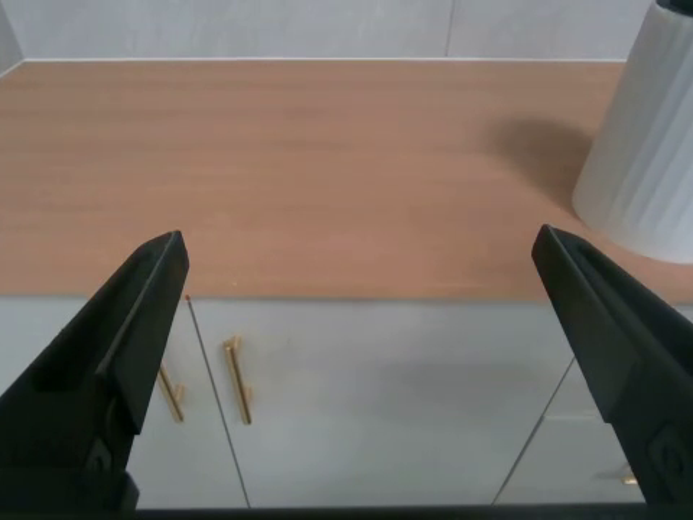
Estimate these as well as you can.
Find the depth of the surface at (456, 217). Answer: 48.5 centimetres.
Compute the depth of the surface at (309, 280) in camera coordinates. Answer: 40.6 centimetres.
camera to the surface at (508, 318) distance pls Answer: 45.3 centimetres.
